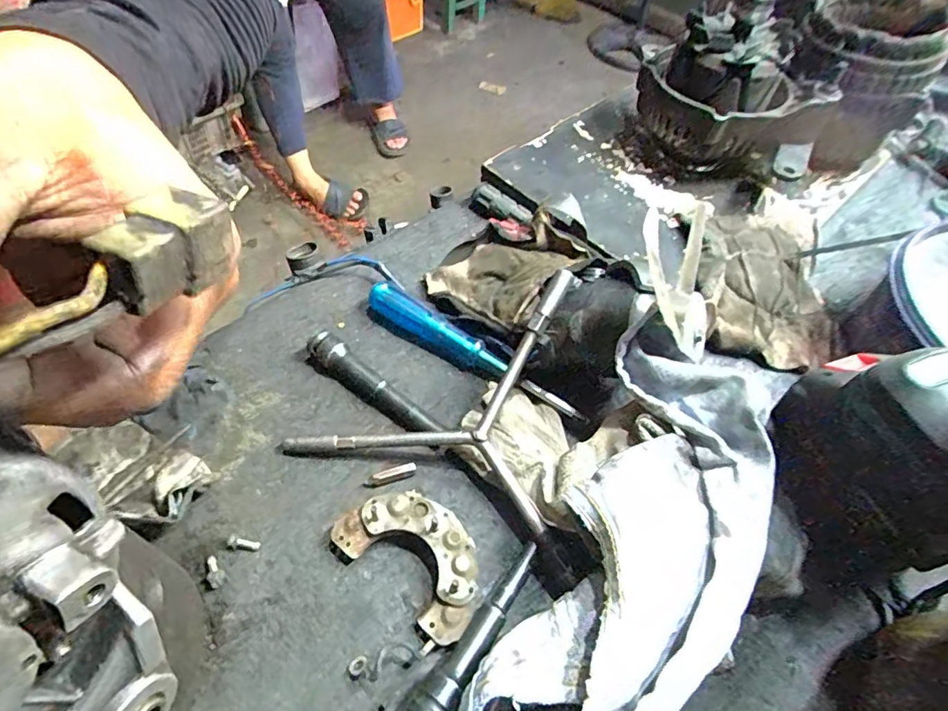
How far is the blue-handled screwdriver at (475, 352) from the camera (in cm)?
40.8
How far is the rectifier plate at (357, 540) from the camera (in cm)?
32.1
